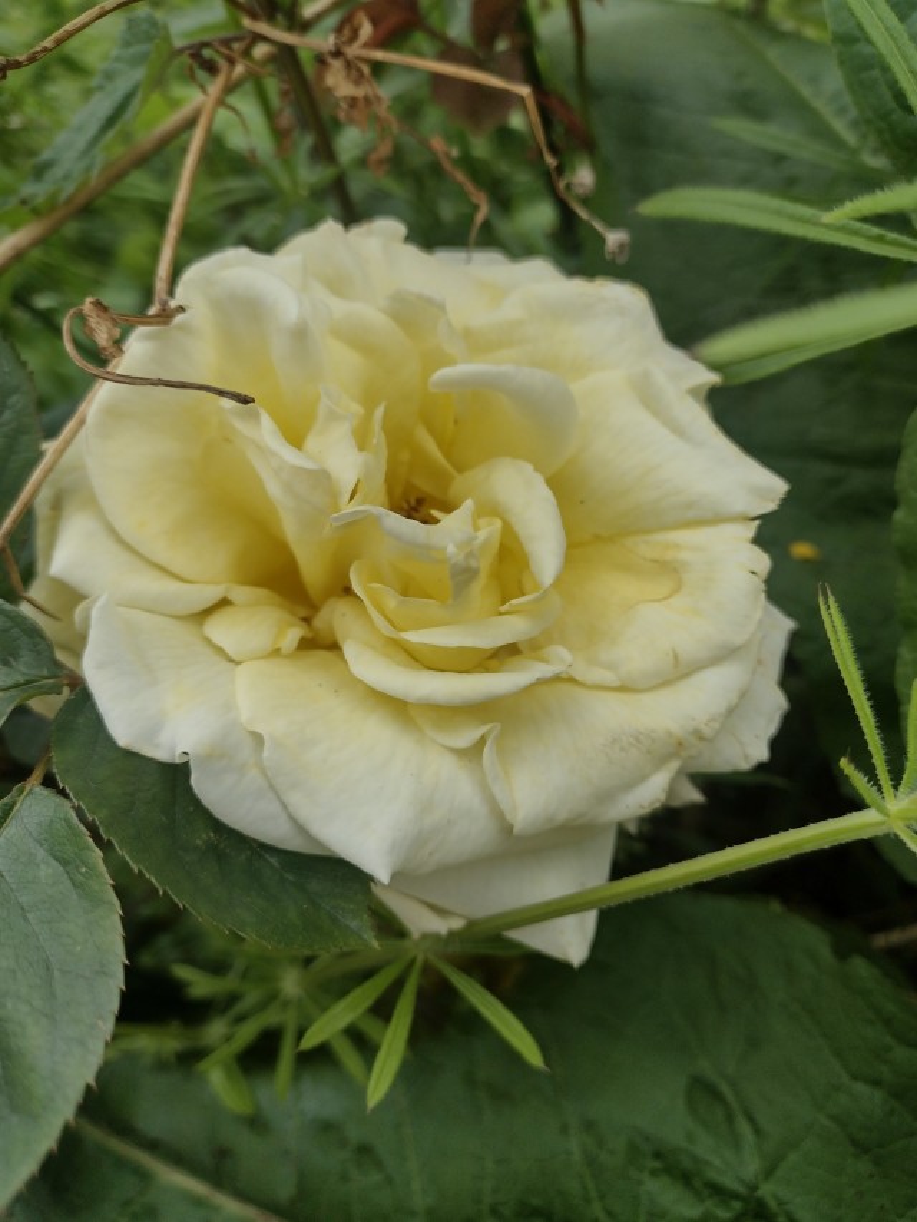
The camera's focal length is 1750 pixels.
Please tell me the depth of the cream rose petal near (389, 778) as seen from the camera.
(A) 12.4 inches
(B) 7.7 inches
B
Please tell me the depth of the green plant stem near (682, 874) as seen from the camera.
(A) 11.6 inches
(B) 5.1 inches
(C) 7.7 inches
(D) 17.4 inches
C
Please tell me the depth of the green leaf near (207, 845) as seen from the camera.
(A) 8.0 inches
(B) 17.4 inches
A
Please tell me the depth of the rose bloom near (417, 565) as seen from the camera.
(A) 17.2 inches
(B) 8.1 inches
B
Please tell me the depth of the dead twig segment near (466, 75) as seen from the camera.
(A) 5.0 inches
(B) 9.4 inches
B
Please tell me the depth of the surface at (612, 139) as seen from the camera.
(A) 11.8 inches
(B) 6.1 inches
A
